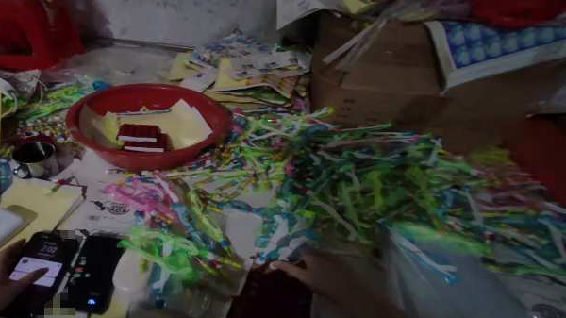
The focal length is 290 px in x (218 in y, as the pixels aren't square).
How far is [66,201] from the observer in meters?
0.451

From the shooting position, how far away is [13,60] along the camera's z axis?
2.233 feet

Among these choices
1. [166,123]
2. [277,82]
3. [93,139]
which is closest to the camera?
[93,139]

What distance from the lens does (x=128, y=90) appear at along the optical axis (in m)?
0.612

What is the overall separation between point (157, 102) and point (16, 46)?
790 mm

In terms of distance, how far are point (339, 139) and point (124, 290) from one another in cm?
58.7

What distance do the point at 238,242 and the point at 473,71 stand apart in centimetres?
57.8

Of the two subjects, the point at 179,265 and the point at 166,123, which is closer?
the point at 179,265

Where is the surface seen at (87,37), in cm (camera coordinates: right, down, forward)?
(-78.3, -70.2, 105.8)

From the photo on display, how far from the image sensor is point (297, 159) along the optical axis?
70.8 centimetres

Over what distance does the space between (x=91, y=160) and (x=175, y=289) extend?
0.395 m

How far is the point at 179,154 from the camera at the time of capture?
548 mm

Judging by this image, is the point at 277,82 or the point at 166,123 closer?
the point at 166,123

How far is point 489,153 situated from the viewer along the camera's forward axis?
1013mm

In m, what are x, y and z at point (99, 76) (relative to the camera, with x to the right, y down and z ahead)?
(-0.569, -0.370, 0.831)

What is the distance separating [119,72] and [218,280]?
892mm

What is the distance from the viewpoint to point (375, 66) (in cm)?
71.3

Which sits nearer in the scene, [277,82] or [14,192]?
[14,192]

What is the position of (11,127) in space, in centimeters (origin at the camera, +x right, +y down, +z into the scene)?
(-65.3, -11.4, 55.2)

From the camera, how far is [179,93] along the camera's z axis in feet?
2.119

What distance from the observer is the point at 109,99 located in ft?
2.033

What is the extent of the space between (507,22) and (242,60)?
0.476 meters

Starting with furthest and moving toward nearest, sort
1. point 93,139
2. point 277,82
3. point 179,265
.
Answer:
1. point 277,82
2. point 93,139
3. point 179,265
